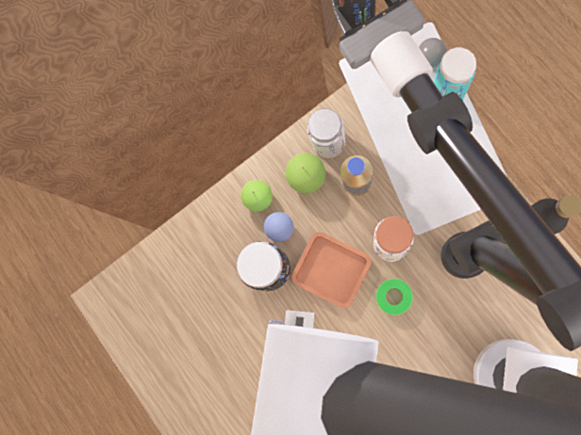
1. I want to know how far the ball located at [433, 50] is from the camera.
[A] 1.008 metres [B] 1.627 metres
A
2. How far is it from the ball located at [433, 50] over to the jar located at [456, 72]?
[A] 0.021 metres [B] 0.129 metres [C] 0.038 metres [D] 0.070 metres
B
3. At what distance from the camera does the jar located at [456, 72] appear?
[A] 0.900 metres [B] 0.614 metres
A
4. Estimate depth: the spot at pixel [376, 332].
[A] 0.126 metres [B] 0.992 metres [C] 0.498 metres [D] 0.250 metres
B
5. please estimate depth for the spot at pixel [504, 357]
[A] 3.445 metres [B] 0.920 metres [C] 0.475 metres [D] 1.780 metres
B
